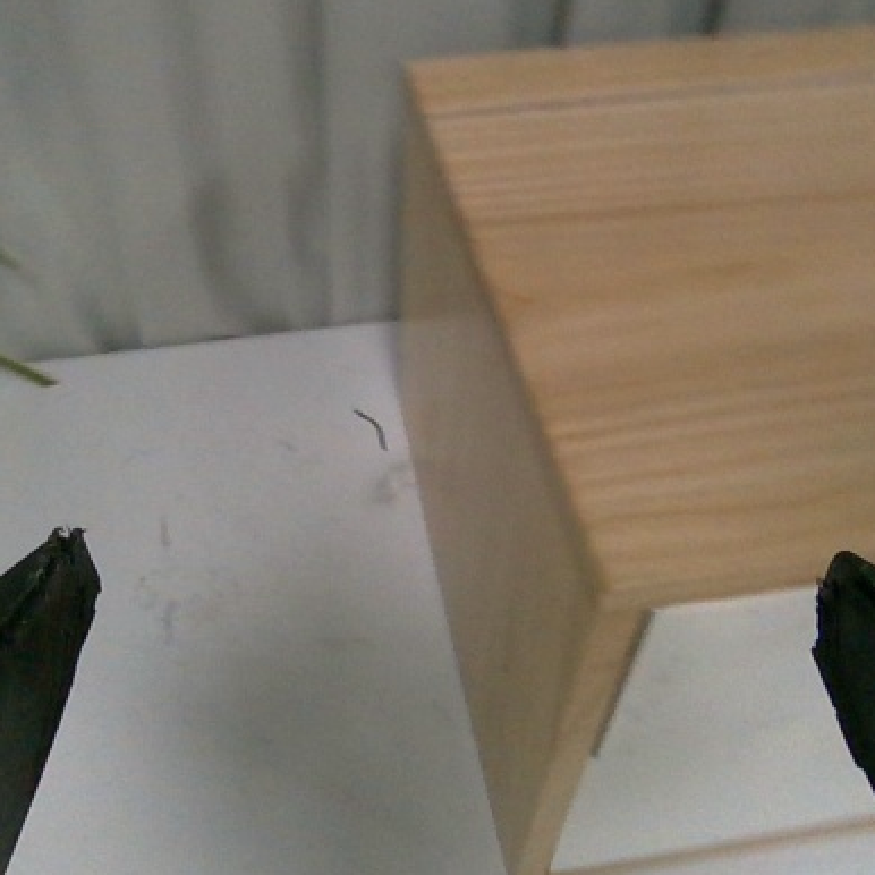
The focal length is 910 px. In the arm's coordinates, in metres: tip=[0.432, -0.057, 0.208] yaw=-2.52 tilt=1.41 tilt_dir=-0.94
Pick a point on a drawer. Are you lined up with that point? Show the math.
Drawer: at (746, 293)
Going straight down, the gripper lands at: (426, 859)
Gap right in the image ~ 0.106 m
Gap up in the image ~ 0.159 m
Image right, in the arm's axes = (cos(yaw), sin(yaw)) = (cos(-2.52), sin(-2.52)) = (-0.813, -0.582)
Image up, in the arm's axes = (-sin(yaw), cos(yaw)) = (0.582, -0.813)
Move = gap right * image right + gap up * image up = 0.106 * (-0.813, -0.582) + 0.159 * (0.582, -0.813) = (0.006, -0.191) m
Goal = tip + move = (0.432, -0.057) + (0.006, -0.191) = (0.438, -0.248) m
Distance to move = sqrt(0.006**2 + (-0.191)**2) = 0.191 m
Lined up (within 0.02 m)? 0.191 >= 0.02, so no
